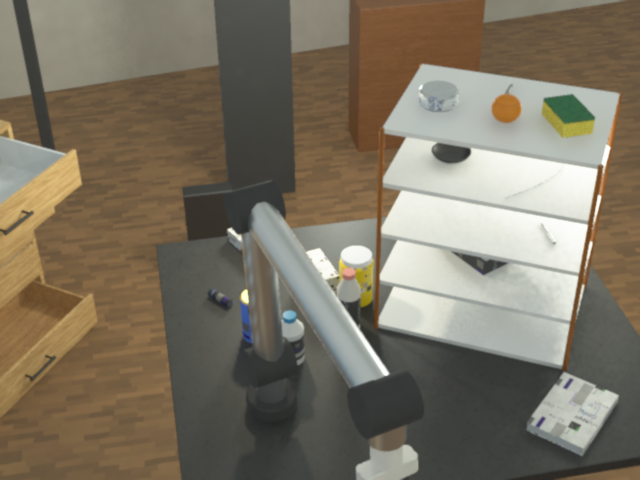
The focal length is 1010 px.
point-to-point distance the can located at (438, 96)–the book located at (572, 413) (m)	0.7
the bowl located at (450, 153) depth (m)	2.3
the bottle located at (350, 294) z distance from camera (m)	2.3
distance from the bowl located at (450, 153) to the bottle located at (350, 294) (m)	0.4
